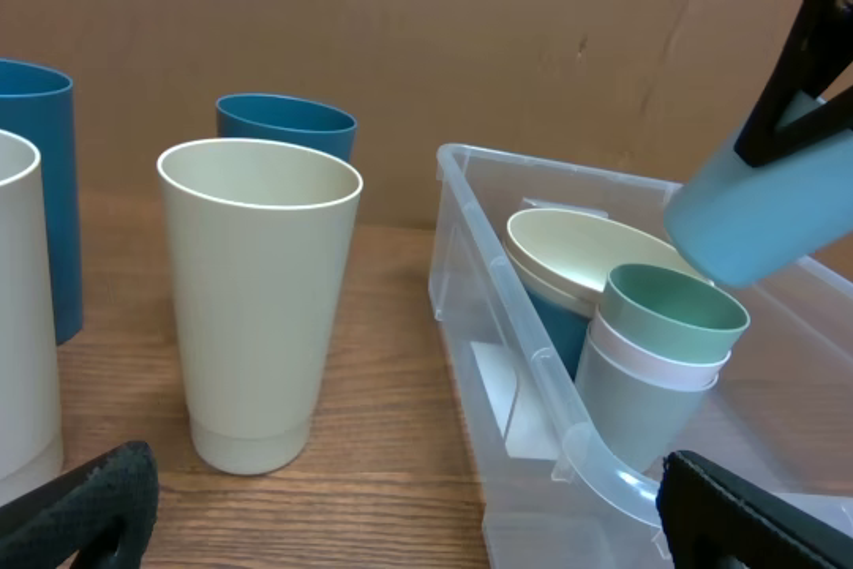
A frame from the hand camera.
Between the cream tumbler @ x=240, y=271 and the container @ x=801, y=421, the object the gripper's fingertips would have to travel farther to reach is the container.
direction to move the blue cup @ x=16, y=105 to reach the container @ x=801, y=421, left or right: right
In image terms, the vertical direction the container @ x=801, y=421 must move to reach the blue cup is up.
